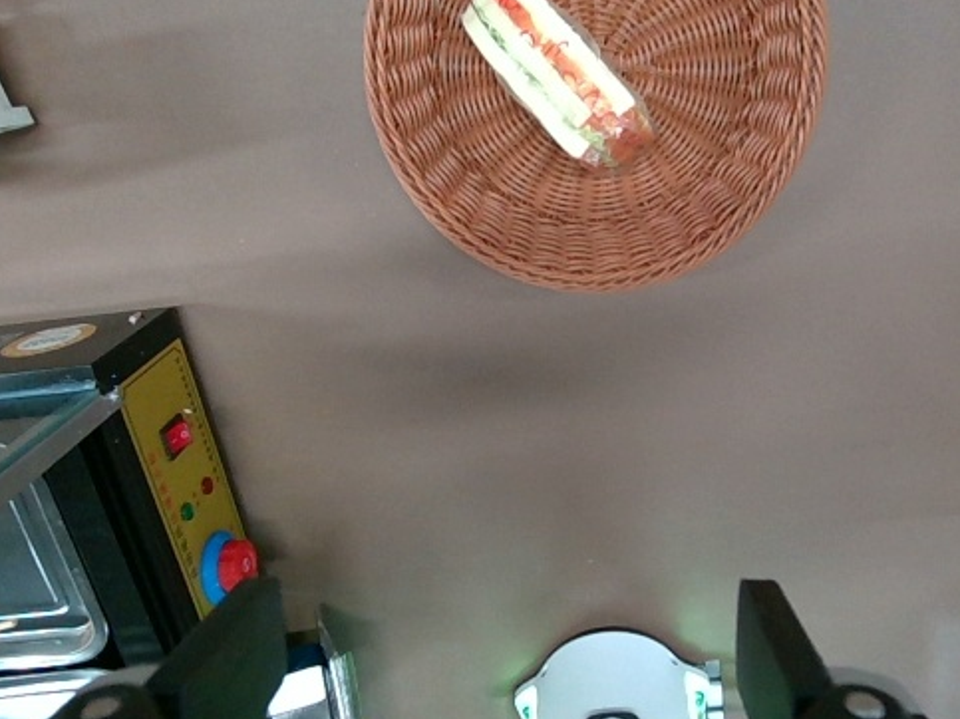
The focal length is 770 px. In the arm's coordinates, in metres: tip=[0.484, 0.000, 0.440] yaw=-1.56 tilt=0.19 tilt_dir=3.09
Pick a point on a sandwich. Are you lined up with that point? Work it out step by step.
Sandwich: at (555, 64)
Going straight down, the gripper lands at: (559, 213)
Error right in the image ≈ 0.001 m
Error up in the image ≈ 0.104 m
Image right, in the arm's axes = (cos(yaw), sin(yaw)) = (cos(-1.56), sin(-1.56)) = (0.011, -1.000)
Image up, in the arm's axes = (-sin(yaw), cos(yaw)) = (1.000, 0.011)
Move = error right · image right + error up · image up = 0.001 · (0.011, -1.000) + 0.104 · (1.000, 0.011) = (0.104, 0.000) m
New position = tip + move = (0.484, 0.000) + (0.104, 0.000) = (0.588, 0.000) m
Distance to move = √(0.104² + 0.000²) = 0.104 m
Lined up (within 0.02 m)? 0.104 ≥ 0.02, so no
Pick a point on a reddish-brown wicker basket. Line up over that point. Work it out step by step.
Reddish-brown wicker basket: at (728, 155)
Going straight down, the gripper lands at: (559, 213)
Error right in the image ≈ 0.120 m
Error up in the image ≈ 0.042 m
Image right, in the arm's axes = (cos(yaw), sin(yaw)) = (cos(-1.56), sin(-1.56)) = (0.011, -1.000)
Image up, in the arm's axes = (-sin(yaw), cos(yaw)) = (1.000, 0.011)
Move = error right · image right + error up · image up = 0.120 · (0.011, -1.000) + 0.042 · (1.000, 0.011) = (0.043, -0.120) m
New position = tip + move = (0.484, 0.000) + (0.043, -0.120) = (0.527, -0.120) m
Distance to move = √(0.043² + (-0.120)²) = 0.127 m
Already lined up (within 0.02 m)? 0.127 ≥ 0.02, so no
